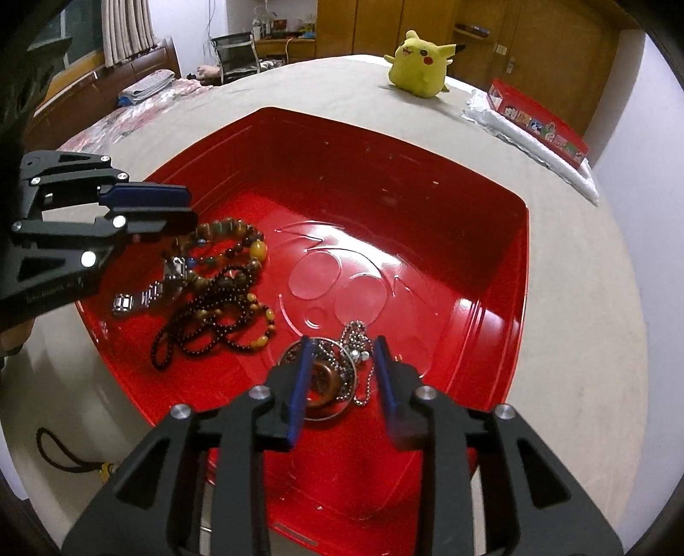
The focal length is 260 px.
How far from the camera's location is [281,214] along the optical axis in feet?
0.715

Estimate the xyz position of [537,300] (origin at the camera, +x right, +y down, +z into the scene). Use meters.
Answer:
(0.177, 0.018, 0.190)

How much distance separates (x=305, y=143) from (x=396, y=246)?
0.126 metres

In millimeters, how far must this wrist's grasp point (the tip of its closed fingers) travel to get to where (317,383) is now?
26

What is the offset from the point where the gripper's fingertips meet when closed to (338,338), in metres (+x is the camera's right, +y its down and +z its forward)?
(-0.004, 0.000, 0.034)

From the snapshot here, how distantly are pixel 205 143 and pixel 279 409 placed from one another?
0.208 m

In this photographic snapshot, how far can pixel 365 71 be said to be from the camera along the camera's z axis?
562 mm

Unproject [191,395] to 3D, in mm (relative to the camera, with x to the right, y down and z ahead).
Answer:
(-95, 72, 133)

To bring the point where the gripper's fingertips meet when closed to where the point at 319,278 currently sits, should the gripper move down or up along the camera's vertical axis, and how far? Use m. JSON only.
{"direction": "up", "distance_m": 0.038}

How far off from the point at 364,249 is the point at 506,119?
19.39 inches

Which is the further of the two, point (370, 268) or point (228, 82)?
point (228, 82)

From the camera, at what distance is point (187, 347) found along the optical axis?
14.9 cm

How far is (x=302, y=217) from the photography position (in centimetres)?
21.7

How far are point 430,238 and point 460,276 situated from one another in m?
0.040

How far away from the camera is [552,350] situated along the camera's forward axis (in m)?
0.164

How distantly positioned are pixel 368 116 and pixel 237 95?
11.22 inches

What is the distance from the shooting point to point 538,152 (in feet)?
1.193

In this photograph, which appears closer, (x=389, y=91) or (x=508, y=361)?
(x=508, y=361)

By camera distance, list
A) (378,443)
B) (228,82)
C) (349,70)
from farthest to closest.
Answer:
1. (228,82)
2. (349,70)
3. (378,443)

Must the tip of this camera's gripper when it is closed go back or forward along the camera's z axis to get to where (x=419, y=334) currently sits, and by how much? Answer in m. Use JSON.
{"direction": "forward", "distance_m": 0.038}

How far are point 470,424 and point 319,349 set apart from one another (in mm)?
96

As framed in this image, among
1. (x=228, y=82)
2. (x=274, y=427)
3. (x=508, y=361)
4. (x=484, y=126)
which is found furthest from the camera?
(x=228, y=82)

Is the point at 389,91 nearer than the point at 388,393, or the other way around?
the point at 388,393

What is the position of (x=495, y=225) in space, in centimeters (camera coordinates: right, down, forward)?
(11.6, -4.2, 17.3)

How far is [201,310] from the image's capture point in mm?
156

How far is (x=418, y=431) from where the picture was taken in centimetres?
6.5

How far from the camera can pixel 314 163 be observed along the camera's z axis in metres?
0.230
